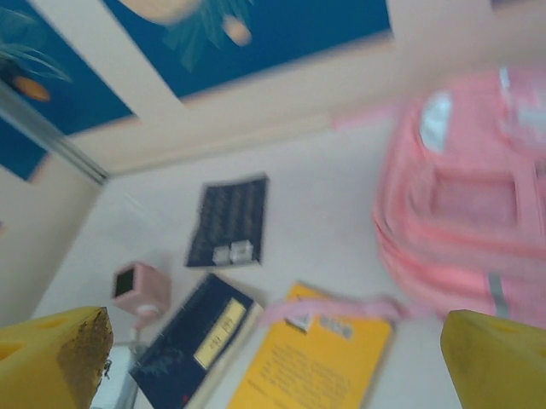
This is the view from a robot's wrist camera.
[request] What's the range from the camera to pixel (x=49, y=337)?
(A) 10.9 cm
(B) 7.2 cm
[reply] B
[request] Pixel (x=485, y=181) further away than pixel (x=359, y=23)?
(A) No
(B) Yes
[reply] A
[request] From this vantage point, how far off is pixel (x=166, y=296)?
(A) 55.4 cm
(B) 31.5 cm
[reply] A
